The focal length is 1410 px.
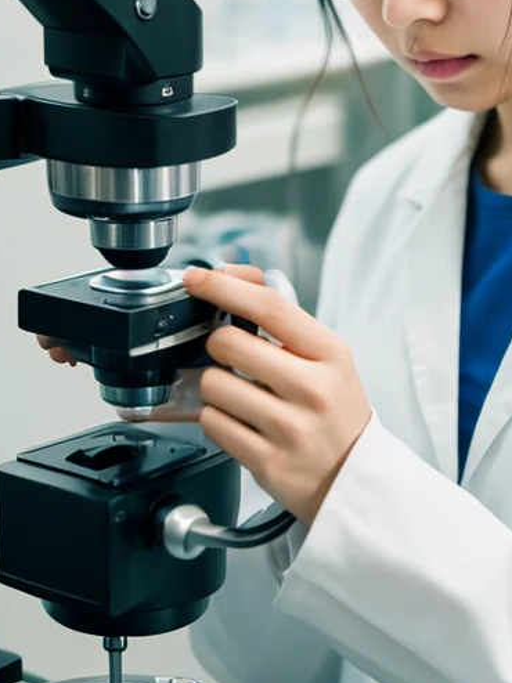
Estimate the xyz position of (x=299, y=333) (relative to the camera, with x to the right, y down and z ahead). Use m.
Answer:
(0.02, 0.00, 0.77)

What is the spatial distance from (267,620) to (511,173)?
44 cm

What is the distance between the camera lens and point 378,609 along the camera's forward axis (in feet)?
2.70

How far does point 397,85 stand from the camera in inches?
75.6

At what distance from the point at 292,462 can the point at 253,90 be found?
40.4 inches

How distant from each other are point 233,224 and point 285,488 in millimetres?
930

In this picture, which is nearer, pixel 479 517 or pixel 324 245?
pixel 479 517

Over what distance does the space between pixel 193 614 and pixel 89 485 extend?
98mm

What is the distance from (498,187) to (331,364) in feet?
1.67

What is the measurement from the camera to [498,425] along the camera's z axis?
1.07m

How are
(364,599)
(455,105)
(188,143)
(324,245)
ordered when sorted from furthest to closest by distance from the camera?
(324,245) → (455,105) → (364,599) → (188,143)

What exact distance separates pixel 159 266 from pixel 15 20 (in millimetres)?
561

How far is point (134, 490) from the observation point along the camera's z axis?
688 millimetres

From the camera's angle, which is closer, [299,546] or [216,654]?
[299,546]

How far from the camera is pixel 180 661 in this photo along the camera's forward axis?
4.95ft

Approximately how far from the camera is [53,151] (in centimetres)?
72

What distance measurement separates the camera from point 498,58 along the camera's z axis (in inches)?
39.6

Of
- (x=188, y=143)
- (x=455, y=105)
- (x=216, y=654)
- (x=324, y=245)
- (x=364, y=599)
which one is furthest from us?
(x=324, y=245)

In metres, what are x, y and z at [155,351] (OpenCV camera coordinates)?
(-0.05, 0.00, 0.70)

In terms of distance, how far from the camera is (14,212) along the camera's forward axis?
4.11 ft

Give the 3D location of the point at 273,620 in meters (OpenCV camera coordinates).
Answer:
(0.02, 0.23, 1.21)

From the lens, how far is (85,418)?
4.45 ft

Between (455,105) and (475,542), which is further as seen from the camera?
(455,105)
